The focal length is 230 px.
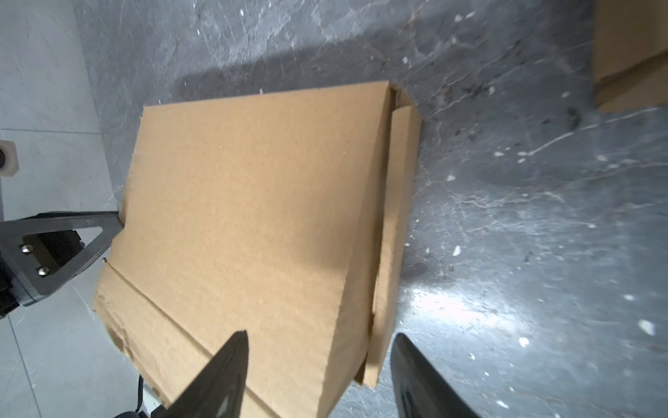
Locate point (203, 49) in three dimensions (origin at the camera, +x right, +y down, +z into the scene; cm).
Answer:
(-12.7, -16.6, 25.9)

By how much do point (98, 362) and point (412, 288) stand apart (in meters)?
0.775

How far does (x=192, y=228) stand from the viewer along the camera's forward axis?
18.2 centimetres

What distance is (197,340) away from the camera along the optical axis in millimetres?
168

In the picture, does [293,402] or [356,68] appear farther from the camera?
[356,68]

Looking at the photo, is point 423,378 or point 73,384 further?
point 73,384

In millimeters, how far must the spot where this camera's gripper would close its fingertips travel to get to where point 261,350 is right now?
59

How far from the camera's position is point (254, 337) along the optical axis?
13.9 centimetres

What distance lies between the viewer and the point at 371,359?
14.8 cm

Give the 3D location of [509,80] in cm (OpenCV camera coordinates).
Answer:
(10.3, -6.5, 12.6)

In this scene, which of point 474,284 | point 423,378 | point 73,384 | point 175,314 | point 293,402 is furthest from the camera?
point 73,384

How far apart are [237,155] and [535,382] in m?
0.233

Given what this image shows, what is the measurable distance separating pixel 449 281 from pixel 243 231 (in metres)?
0.144

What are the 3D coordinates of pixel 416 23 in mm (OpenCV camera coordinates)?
(61, -107, 145)

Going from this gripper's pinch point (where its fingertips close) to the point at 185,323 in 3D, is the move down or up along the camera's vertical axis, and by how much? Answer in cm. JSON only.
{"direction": "down", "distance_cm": 3.0}

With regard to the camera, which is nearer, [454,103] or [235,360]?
[235,360]

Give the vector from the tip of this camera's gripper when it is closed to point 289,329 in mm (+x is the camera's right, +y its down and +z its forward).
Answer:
(-15, 10, 33)

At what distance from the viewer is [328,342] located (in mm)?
115

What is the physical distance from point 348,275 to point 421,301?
0.303 feet

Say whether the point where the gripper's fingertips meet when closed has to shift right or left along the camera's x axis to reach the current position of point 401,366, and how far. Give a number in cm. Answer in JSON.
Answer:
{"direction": "right", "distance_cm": 2.9}

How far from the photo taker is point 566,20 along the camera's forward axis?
0.365 feet

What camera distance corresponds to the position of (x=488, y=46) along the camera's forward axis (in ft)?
0.420

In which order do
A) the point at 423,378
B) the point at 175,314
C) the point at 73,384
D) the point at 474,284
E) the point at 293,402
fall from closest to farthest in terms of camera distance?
the point at 423,378
the point at 293,402
the point at 474,284
the point at 175,314
the point at 73,384

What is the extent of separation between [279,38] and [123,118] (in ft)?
1.226

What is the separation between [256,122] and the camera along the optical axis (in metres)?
0.156

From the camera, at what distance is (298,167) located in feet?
0.441

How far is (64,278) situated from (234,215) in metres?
0.196
